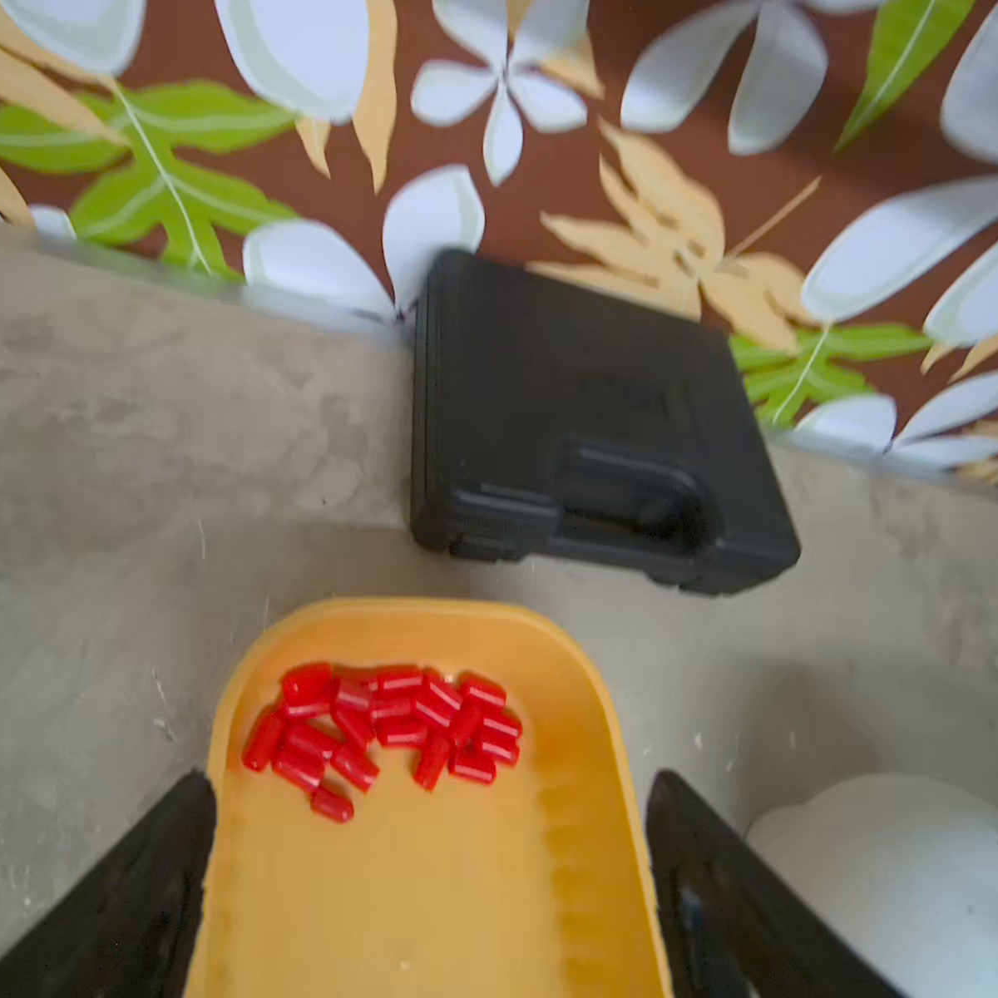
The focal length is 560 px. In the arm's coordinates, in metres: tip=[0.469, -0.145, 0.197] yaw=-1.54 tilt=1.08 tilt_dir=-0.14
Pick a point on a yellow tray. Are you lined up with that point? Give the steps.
Yellow tray: pixel (479, 891)
Going straight down, the gripper lands at: (305, 852)
Gap right in the picture ≈ 0.079 m
Gap up in the picture ≈ -0.012 m
Picture right, in the arm's axes = (cos(yaw), sin(yaw)) = (cos(-1.54), sin(-1.54)) = (0.031, -1.000)
Picture up, in the arm's axes = (-sin(yaw), cos(yaw)) = (1.000, 0.031)
Move = gap right × picture right + gap up × picture up = 0.079 × (0.031, -1.000) + (-0.012) × (1.000, 0.031) = (-0.010, -0.079) m
New position = tip + move = (0.469, -0.145) + (-0.010, -0.079) = (0.459, -0.224) m
Length of the move = √((-0.010)² + (-0.079)²) = 0.080 m
Lined up (within 0.02 m)? 0.080 ≥ 0.02, so no
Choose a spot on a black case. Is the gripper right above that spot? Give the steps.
Black case: pixel (585, 434)
Going straight down, the gripper lands at: (305, 852)
Gap right in the picture ≈ 0.123 m
Gap up in the picture ≈ 0.188 m
Picture right, in the arm's axes = (cos(yaw), sin(yaw)) = (cos(-1.54), sin(-1.54)) = (0.031, -1.000)
Picture up, in the arm's axes = (-sin(yaw), cos(yaw)) = (1.000, 0.031)
Move = gap right × picture right + gap up × picture up = 0.123 × (0.031, -1.000) + 0.188 × (1.000, 0.031) = (0.192, -0.117) m
New position = tip + move = (0.469, -0.145) + (0.192, -0.117) = (0.661, -0.262) m
Length of the move = √(0.192² + (-0.117)²) = 0.225 m
Lined up (within 0.02 m)? 0.225 ≥ 0.02, so no
